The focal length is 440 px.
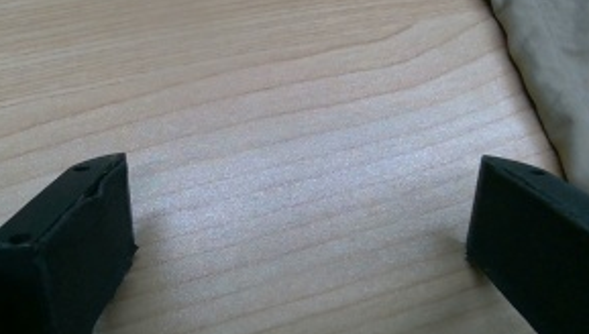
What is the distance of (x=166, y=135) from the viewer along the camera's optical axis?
11.5 cm

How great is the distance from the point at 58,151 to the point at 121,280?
4.2 centimetres

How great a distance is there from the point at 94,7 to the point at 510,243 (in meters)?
0.13

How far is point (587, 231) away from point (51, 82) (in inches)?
5.01

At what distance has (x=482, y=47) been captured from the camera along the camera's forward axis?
0.447 ft

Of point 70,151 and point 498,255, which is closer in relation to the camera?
point 498,255

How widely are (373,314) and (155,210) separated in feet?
0.18

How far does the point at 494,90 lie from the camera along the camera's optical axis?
12.9cm

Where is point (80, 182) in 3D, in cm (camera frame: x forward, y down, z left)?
(7.3, 0.3, 3.7)

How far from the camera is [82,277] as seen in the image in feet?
0.22

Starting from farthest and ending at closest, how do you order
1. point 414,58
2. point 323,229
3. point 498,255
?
point 414,58 > point 323,229 > point 498,255

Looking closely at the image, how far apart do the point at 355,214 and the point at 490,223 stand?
0.03 metres

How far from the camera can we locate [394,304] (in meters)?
0.10

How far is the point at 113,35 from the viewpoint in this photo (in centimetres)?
12.9

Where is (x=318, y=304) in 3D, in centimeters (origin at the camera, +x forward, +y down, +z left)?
(9.9, 3.0, -0.5)

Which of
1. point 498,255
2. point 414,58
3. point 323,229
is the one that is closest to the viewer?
point 498,255

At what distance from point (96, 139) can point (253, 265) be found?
5.4 centimetres

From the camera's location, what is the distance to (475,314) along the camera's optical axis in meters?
0.10

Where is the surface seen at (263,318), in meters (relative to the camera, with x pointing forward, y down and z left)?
(0.097, 0.033, 0.007)

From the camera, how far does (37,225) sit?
0.06 metres

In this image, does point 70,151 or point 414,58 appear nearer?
point 70,151

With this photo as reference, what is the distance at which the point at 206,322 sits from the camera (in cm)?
9.5

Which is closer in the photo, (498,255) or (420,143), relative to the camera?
(498,255)
